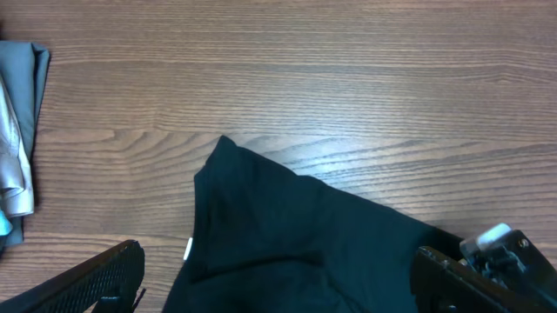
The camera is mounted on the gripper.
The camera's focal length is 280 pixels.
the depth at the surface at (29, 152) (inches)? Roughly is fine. 13 inches or so.
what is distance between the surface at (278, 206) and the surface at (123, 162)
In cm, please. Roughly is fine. ~19 centimeters
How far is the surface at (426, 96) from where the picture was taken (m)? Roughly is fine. 0.35 meters or so.
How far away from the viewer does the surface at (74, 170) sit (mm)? The depth is 329 millimeters.
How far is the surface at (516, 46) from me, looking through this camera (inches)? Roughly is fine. 14 inches, roughly.
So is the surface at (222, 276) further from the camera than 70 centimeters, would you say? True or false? false
